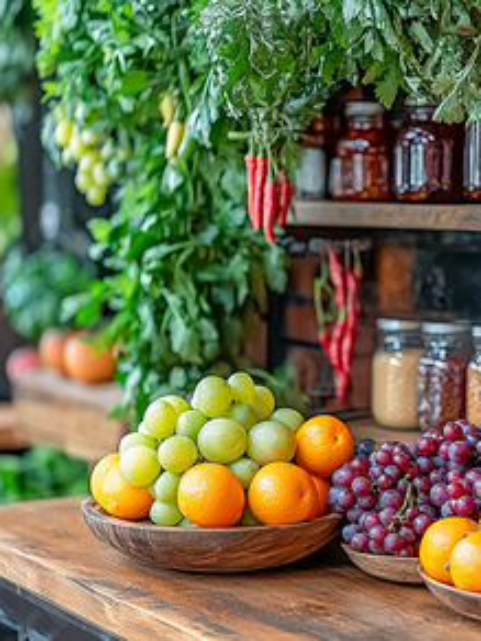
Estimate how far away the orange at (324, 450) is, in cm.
165.9
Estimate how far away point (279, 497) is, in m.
1.576
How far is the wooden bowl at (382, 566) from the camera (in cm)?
153.6
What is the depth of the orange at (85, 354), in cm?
290.8
